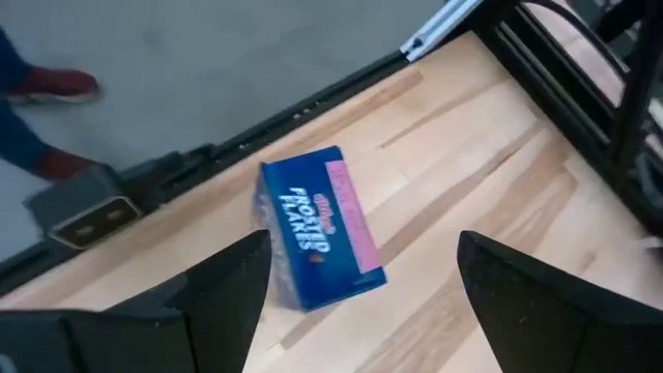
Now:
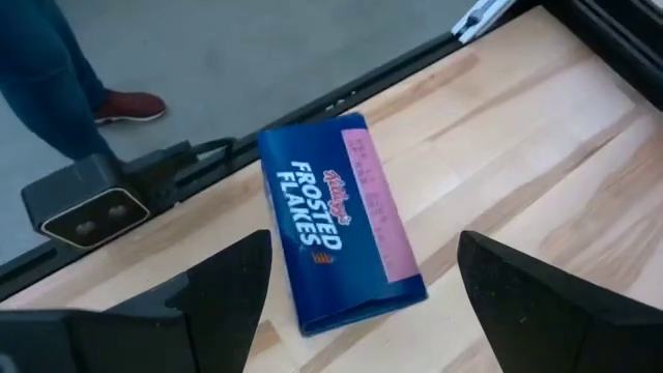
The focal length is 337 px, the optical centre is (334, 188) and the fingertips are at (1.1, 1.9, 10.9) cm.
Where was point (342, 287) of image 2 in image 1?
[329, 279]
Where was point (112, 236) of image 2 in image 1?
[104, 236]
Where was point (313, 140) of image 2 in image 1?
[304, 170]
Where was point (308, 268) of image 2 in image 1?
[304, 266]
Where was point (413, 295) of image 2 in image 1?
[377, 281]
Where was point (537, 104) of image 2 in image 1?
[466, 117]
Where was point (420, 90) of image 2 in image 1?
[373, 103]
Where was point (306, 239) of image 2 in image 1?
[303, 246]
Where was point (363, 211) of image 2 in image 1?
[342, 223]
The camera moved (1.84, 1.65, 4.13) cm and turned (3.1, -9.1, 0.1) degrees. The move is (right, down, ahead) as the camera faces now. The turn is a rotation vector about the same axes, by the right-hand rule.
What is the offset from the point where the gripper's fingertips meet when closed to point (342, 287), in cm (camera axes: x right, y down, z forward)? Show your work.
In image 1: (329, 279)
Lens distortion: small
With the camera's turn undone = (329, 279) rotated by (-3.1, 9.1, -0.1) degrees = (383, 300)
Disparity in x = 383 - 342 = 41 px
Pixels from centre = 383 - 334 = 49 px
Depth = (focal length * move right - pixels from centre * move ahead) / disparity = (337 * 1.84 - 49 * 4.13) / 41 = (620.08 - 202.37) / 41 = 417.71 / 41 = 10.2 cm
Right of the camera = (x - centre x) * depth / focal length = (342 - 334) * 10.2 / 337 = 0.2 cm
Down from the camera = (y - centre y) * depth / focal length = (287 - 188) * 10.2 / 337 = 3.0 cm
Offset = (right, down, depth) - fingertips = (0.2, 3.0, 10.2) - (1.1, 1.9, 10.9) = (-0.9, 1.1, -0.7) cm
Between the fingers? yes
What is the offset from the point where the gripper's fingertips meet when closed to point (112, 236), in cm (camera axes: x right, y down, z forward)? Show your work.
In image 1: (104, 236)
Lens distortion: small
With the camera's turn undone = (104, 236) rotated by (-3.1, 9.1, -0.1) degrees = (174, 250)
Disparity in x = 174 - 112 = 62 px
Pixels from centre = 174 - 334 = -160 px
Depth = (focal length * move right - pixels from centre * move ahead) / disparity = (337 * 1.84 - (-160) * 4.13) / 62 = (620.08 - (-660.8)) / 62 = 1280.88 / 62 = 20.7 cm
Right of the camera = (x - centre x) * depth / focal length = (112 - 334) * 20.7 / 337 = -13.6 cm
Down from the camera = (y - centre y) * depth / focal length = (236 - 188) * 20.7 / 337 = 2.9 cm
Offset = (right, down, depth) - fingertips = (-13.6, 2.9, 20.7) - (1.1, 1.9, 10.9) = (-14.7, 1.0, 9.8) cm
Between the fingers? no
